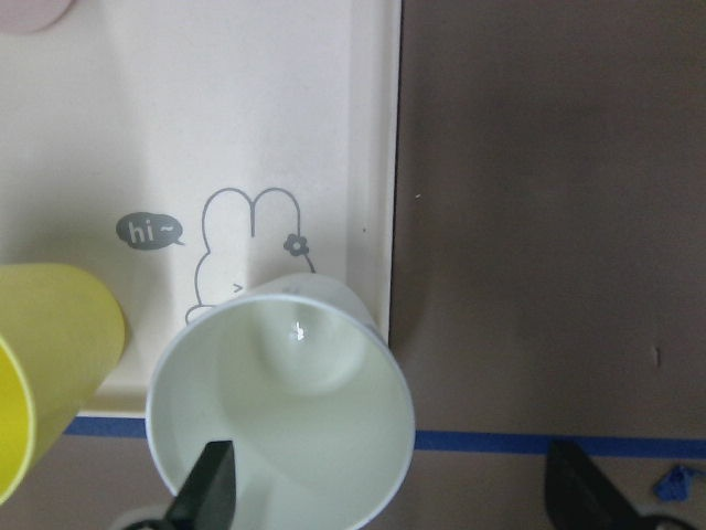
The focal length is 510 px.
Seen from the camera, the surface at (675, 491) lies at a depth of 24.2 centimetres.
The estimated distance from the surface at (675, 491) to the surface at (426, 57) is 23.0 centimetres.
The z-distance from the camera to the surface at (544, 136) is 21.2 centimetres.
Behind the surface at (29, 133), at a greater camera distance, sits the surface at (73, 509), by 3.5 centimetres.
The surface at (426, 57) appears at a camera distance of 20.7 centimetres.
